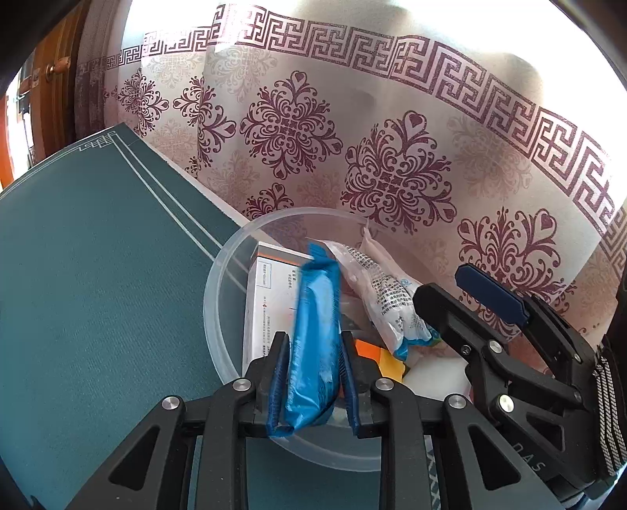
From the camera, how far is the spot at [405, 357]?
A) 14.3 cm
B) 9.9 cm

A

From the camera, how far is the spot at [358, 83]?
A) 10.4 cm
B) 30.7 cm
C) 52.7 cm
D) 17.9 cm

D

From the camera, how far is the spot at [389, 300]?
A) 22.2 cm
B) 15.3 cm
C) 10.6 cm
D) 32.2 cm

B

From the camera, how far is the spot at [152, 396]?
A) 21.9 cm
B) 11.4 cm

B

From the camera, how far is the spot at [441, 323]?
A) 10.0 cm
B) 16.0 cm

A

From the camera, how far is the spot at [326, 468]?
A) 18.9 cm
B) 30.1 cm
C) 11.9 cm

C

